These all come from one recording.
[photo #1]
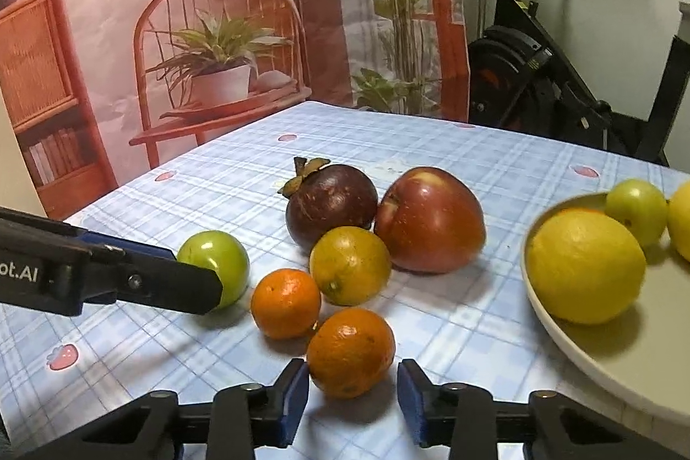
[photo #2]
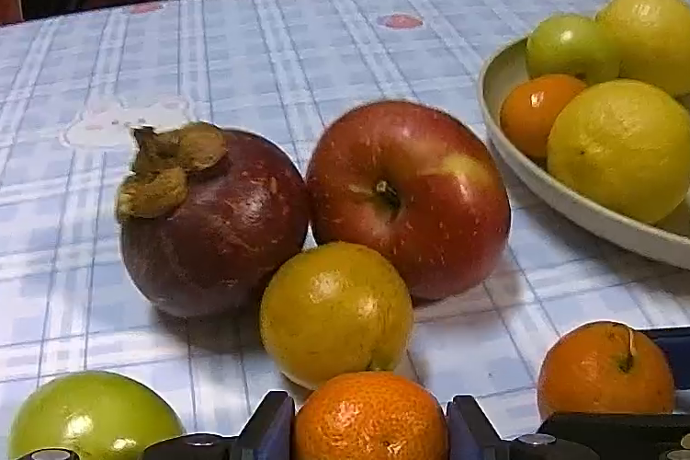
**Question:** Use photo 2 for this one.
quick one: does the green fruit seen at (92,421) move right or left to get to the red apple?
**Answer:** right

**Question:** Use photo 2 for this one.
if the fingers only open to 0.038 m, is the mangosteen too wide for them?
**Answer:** Yes

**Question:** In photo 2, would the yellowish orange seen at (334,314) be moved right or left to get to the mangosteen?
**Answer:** left

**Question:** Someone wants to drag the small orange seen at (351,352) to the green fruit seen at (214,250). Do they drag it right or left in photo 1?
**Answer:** left

